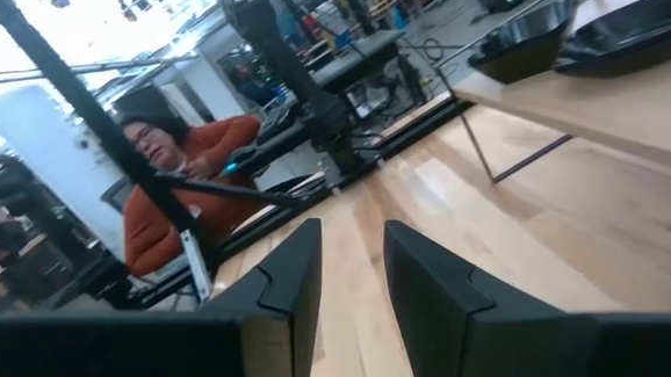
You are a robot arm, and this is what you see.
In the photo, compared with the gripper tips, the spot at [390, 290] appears lower.
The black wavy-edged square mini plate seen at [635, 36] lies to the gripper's right.
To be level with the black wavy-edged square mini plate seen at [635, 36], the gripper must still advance 7.5 inches.
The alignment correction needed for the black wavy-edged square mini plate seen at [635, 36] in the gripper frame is 8.5 inches to the right and 2.0 inches up.
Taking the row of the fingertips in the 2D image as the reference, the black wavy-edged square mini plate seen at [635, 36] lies above it.
